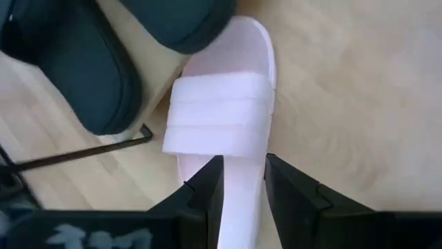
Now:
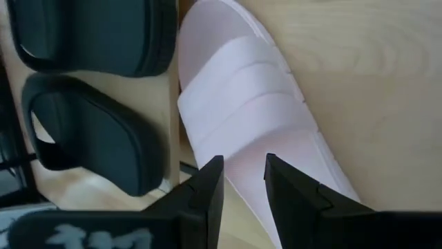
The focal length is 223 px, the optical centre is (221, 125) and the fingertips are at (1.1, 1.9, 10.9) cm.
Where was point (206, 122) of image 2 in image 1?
[195, 117]
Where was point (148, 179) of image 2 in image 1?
[114, 126]
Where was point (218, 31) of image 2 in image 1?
[242, 55]
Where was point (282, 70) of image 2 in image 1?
[269, 112]
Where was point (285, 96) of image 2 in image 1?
[262, 135]
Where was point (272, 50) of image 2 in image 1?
[271, 95]
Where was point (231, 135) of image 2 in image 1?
[209, 140]
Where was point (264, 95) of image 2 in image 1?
[249, 127]
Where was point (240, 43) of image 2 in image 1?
[254, 78]
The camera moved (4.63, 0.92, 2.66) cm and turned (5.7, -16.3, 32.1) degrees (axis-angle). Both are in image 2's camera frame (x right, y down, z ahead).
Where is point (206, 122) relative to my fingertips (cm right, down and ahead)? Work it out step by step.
In image 1: (195, 117)
Lens distortion: small
Without the rotation = (195, 117) rotated by (-5.7, 16.3, -32.1) degrees = (262, 136)
Shift in x = 262 − 206 = 56 px
Pixels from centre = 262 − 221 = 41 px
Depth = (focal length × move right − pixels from centre × move ahead) ÷ shift = (223 × 4.63 − 41 × 2.66) ÷ 56 = (1032.49 − 109.06) ÷ 56 = 923.43 ÷ 56 = 16.5 cm
Right of the camera = (x − centre x) × depth ÷ focal length = (206 − 221) × 16.5 ÷ 223 = -1.1 cm
Down from the camera = (y − centre y) × depth ÷ focal length = (122 − 125) × 16.5 ÷ 223 = -0.2 cm
From the fingertips = (right, down, depth) − fingertips = (-1.1, -0.2, 16.5) − (1.1, 1.9, 10.9) = (-2.2, -2.1, 5.6) cm
Between the fingers? no
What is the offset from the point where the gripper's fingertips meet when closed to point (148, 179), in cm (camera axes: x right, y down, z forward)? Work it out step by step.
In image 1: (114, 126)
Lens distortion: small
Without the rotation = (114, 126) rotated by (-5.7, 16.3, -32.1) degrees = (202, 183)
Shift in x = 202 − 148 = 54 px
Pixels from centre = 202 − 221 = -19 px
Depth = (focal length × move right − pixels from centre × move ahead) ÷ shift = (223 × 4.63 − (-19) × 2.66) ÷ 54 = (1032.49 − (-50.54)) ÷ 54 = 1083.03 ÷ 54 = 20.1 cm
Right of the camera = (x − centre x) × depth ÷ focal length = (148 − 221) × 20.1 ÷ 223 = -6.6 cm
Down from the camera = (y − centre y) × depth ÷ focal length = (179 − 125) × 20.1 ÷ 223 = 4.9 cm
From the fingertips = (right, down, depth) − fingertips = (-6.6, 4.9, 20.1) − (1.1, 1.9, 10.9) = (-7.7, 3.0, 9.2) cm
Between the fingers? no
